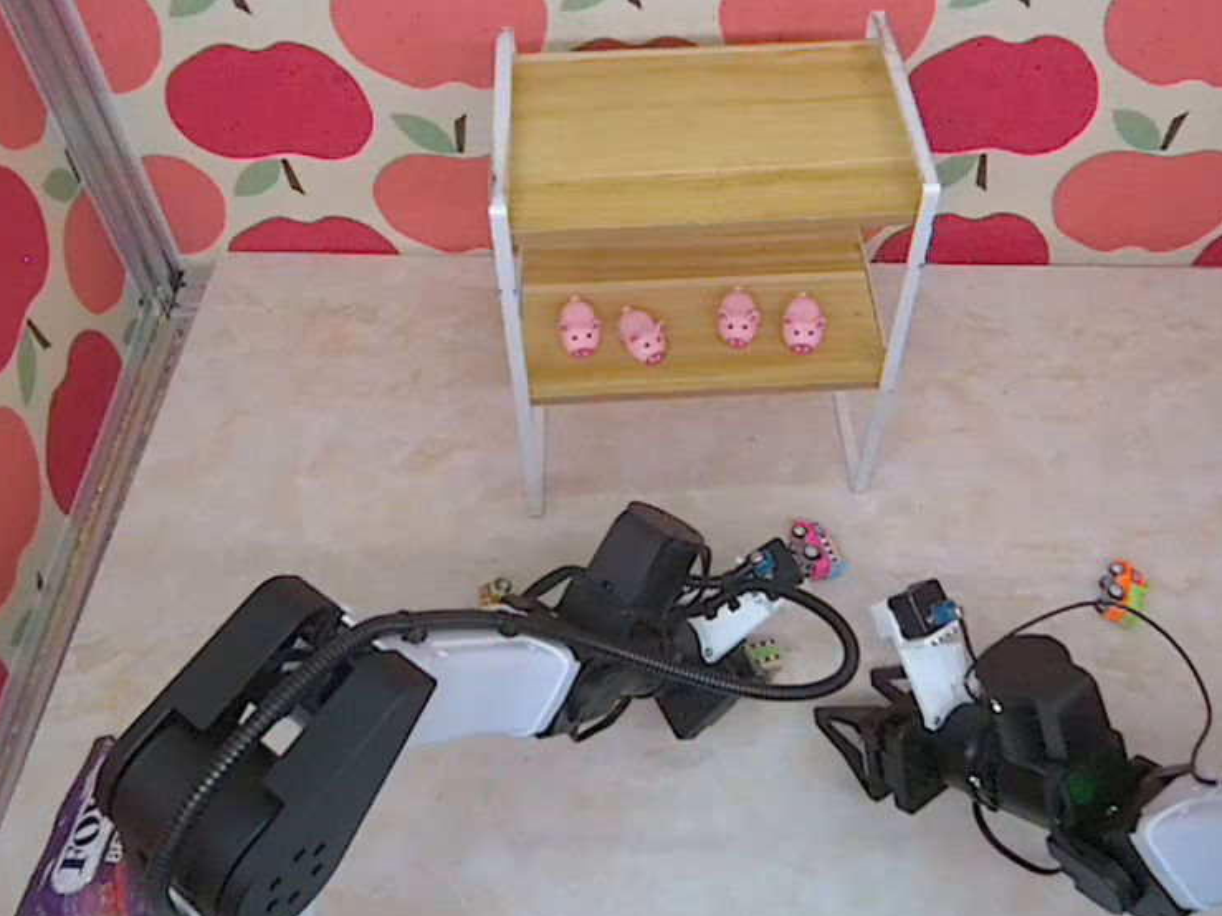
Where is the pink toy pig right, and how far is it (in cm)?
(579, 329), 94.3 cm
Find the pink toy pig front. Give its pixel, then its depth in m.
(802, 321), 0.950 m
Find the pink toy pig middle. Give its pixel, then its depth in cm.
(644, 338), 93.6 cm
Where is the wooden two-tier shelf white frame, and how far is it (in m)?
(677, 220), 0.802 m
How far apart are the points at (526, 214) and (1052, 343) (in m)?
0.592
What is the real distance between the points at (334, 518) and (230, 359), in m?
0.226
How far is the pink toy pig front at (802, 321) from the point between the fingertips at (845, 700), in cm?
29.1
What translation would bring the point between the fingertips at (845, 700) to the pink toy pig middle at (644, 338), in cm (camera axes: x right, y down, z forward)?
-15.2, -27.3, 2.8
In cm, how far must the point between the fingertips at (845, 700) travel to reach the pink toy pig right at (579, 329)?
34.7
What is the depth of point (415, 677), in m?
0.531
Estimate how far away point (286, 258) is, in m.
1.252
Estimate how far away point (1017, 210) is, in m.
1.227
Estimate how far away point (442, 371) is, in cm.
115.2
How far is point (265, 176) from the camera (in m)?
1.180
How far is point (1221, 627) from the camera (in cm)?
98.6
